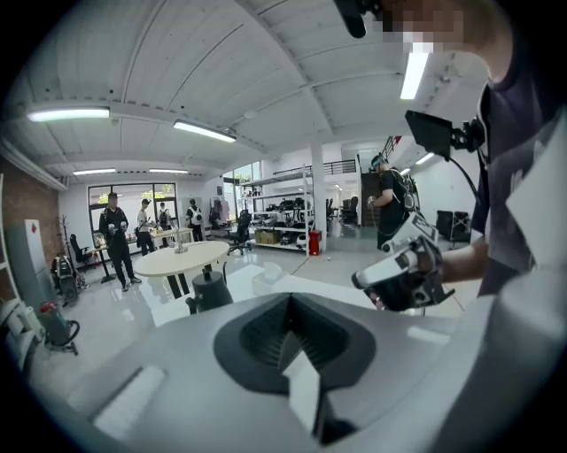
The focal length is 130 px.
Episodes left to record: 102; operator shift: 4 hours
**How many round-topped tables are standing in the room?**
There is one round-topped table.

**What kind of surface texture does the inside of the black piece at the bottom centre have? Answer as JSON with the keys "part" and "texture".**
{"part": "inside of the black piece", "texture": "ridged"}

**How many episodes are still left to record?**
There are 102 episodes left to record.

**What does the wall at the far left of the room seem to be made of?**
It seems to be made of brown brick.

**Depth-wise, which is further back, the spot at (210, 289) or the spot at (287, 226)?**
spot at (287, 226)

